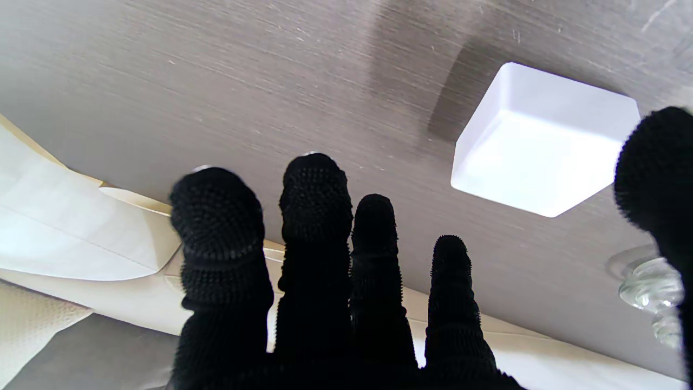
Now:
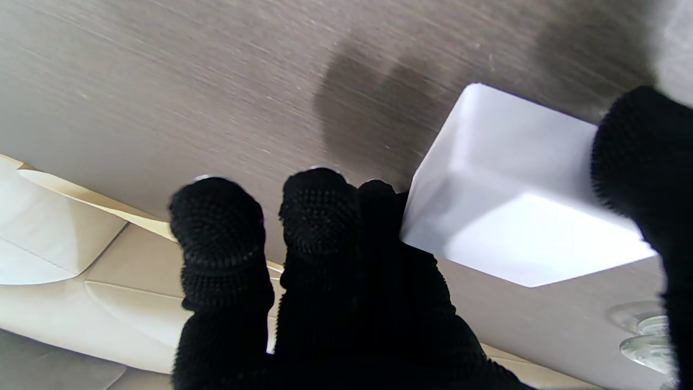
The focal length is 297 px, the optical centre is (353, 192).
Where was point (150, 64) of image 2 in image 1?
[266, 97]
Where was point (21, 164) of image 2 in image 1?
[102, 183]
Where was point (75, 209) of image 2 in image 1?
[149, 217]
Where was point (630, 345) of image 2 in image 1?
[627, 286]
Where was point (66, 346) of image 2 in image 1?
[156, 329]
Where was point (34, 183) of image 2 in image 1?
[113, 198]
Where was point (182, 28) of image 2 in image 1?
[298, 75]
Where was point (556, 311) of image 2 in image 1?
[566, 269]
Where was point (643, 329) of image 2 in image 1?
[637, 276]
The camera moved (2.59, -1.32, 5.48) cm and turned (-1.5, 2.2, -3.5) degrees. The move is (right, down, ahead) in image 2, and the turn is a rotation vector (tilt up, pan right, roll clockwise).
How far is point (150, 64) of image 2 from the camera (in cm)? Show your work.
Match in image 1: (266, 97)
Lens distortion: small
Without the rotation = (266, 97) rotated by (1.5, -2.2, 3.5) degrees = (259, 82)
Parallax in x = 259 - 150 = 109 px
Pixels from centre = 259 - 353 = -94 px
Depth = (focal length · move right - pixels from centre · move ahead) / parallax = (297 · 2.59 - (-94) · 5.48) / 109 = (769.23 - (-515.12)) / 109 = 1284.35 / 109 = 11.8 cm
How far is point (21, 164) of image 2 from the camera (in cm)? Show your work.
Match in image 1: (102, 183)
Lens distortion: too large to triangulate
Depth by eye ≈ 34.6 cm
